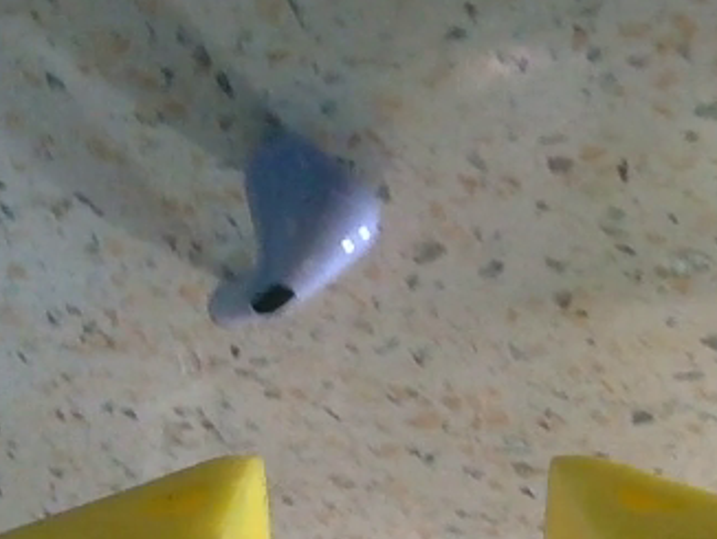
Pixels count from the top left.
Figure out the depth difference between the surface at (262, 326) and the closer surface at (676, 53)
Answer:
4.0 centimetres
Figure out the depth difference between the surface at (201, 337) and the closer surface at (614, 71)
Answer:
4.1 centimetres
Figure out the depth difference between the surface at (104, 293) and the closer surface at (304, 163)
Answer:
2.6 centimetres
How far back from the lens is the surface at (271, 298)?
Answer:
10.3 centimetres
